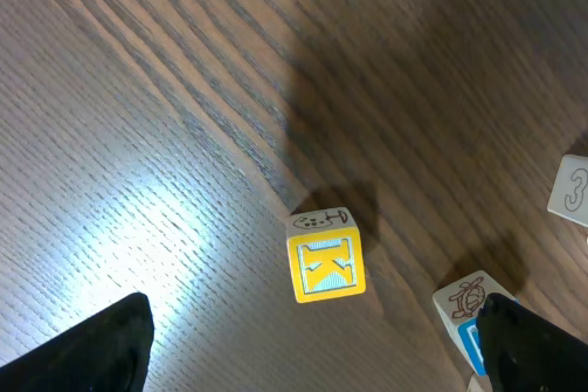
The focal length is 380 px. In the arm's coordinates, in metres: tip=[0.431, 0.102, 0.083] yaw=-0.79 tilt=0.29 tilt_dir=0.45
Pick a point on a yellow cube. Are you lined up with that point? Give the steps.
Yellow cube: pixel (324, 243)
Where the gripper would land: (296, 239)
Offset right in the picture: about 0.011 m
Offset up in the picture: about -0.002 m
Picture right, in the arm's axes = (cos(yaw), sin(yaw)) = (cos(-0.79), sin(-0.79)) = (0.704, -0.710)
Picture up, in the arm's axes = (-sin(yaw), cos(yaw)) = (0.710, 0.704)
Move = offset right * picture right + offset up * picture up = 0.011 * (0.704, -0.710) + (-0.002) * (0.710, 0.704) = (0.006, -0.009) m
Goal = tip + move = (0.431, 0.102) + (0.006, -0.009) = (0.437, 0.093) m
Distance to move = sqrt(0.006^2 + (-0.009)^2) = 0.011 m
Lined up (within 0.02 m)? 0.011 < 0.02, so yes
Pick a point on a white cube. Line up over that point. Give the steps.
White cube: pixel (458, 298)
Where the gripper would land: (296, 239)
Offset right in the picture: about 0.079 m
Offset up in the picture: about -0.038 m
Picture right, in the arm's axes = (cos(yaw), sin(yaw)) = (cos(-0.79), sin(-0.79)) = (0.704, -0.710)
Picture up, in the arm's axes = (-sin(yaw), cos(yaw)) = (0.710, 0.704)
Move = offset right * picture right + offset up * picture up = 0.079 * (0.704, -0.710) + (-0.038) * (0.710, 0.704) = (0.029, -0.083) m
Goal = tip + move = (0.431, 0.102) + (0.029, -0.083) = (0.460, 0.019) m
Distance to move = sqrt(0.029^2 + (-0.083)^2) = 0.088 m
Lined up to begin with (within 0.02 m)? 0.088 >= 0.02, so no
